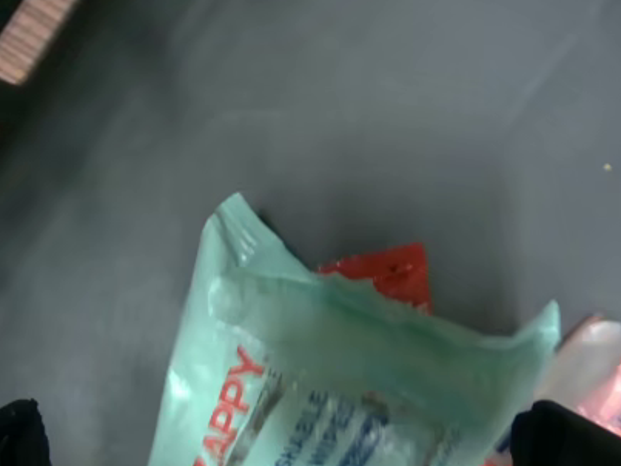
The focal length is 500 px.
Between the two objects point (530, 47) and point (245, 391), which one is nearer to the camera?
point (245, 391)

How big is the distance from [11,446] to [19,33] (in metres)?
0.08

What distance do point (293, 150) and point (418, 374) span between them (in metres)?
0.06

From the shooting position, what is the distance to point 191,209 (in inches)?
5.19

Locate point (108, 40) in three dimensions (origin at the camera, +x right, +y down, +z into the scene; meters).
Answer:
(-0.050, -0.047, 0.122)

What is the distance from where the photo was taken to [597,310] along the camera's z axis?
0.14 m

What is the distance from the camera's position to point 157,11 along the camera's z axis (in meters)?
0.12

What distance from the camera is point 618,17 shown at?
0.427 ft

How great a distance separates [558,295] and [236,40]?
0.11 metres

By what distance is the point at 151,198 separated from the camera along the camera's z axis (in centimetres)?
13.1

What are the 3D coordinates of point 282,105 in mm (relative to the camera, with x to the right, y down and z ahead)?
(-7, -32, 129)

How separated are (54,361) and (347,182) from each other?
0.10 meters

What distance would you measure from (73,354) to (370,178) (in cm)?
9.6

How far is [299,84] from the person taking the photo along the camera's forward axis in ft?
0.42

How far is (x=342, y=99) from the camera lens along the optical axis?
0.426ft

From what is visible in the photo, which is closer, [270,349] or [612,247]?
[270,349]

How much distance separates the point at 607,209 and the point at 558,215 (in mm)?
13

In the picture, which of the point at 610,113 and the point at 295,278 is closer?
the point at 295,278

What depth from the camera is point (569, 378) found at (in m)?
0.13

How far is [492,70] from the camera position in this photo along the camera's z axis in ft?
0.43

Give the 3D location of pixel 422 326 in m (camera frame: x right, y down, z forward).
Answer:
(0.024, 0.020, 0.106)
